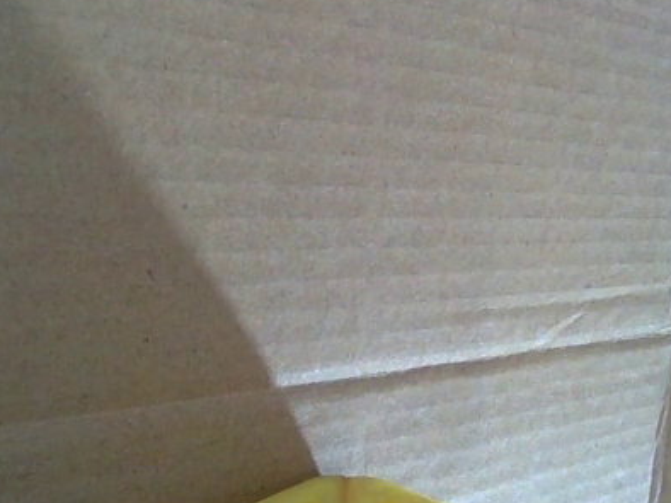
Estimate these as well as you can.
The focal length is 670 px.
Query: Is it the case that the point at (116, 38) is closer to the camera than the point at (581, 26)? Answer in JSON.
Result: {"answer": true}
Query: Give the 3D distance separating the point at (334, 159) and the point at (598, 307). (Unit: centimeters) A rough figure will do. Answer in JSON.
Result: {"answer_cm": 6}
Query: The point at (414, 231) is how far from the camera? (Unit: centimeters) A rough figure will do. Answer in JSON.
Result: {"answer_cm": 9}
